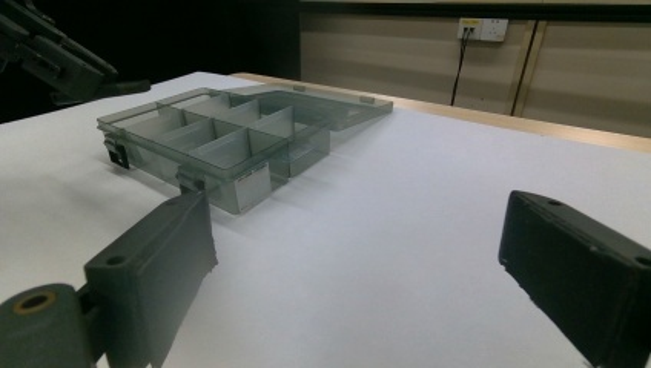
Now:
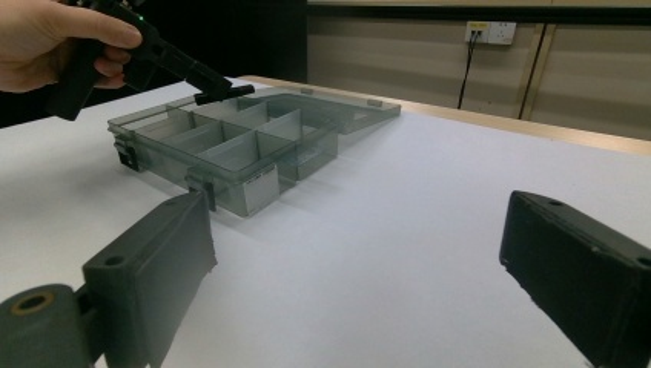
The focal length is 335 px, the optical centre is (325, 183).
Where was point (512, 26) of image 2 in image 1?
[504, 23]
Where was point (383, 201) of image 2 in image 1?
[375, 198]
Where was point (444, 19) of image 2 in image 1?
[437, 16]
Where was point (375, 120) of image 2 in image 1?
[367, 117]
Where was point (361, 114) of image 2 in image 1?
[353, 111]
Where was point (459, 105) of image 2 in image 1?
[452, 101]
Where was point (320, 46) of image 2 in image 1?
[313, 44]
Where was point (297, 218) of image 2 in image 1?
[289, 215]
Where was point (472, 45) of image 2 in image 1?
[464, 42]
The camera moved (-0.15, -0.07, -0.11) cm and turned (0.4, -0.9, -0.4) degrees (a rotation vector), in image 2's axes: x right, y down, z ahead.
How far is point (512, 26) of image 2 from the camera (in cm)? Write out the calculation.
Match in image 1: (504, 23)
Lens distortion: small
Without the rotation = (504, 23) rotated by (-0.4, 0.9, 0.4) degrees = (511, 26)
Disparity in x = 511 − 512 = -1 px, too small to triangulate
Estimated depth ≈ 120.8 cm
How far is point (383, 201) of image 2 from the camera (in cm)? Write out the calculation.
Match in image 1: (375, 198)
Lens distortion: small
Without the rotation = (375, 198) rotated by (-0.4, 0.9, 0.4) degrees = (380, 201)
Disparity in x = 380 − 383 = -3 px, too small to triangulate
Estimated depth ≈ 26.6 cm
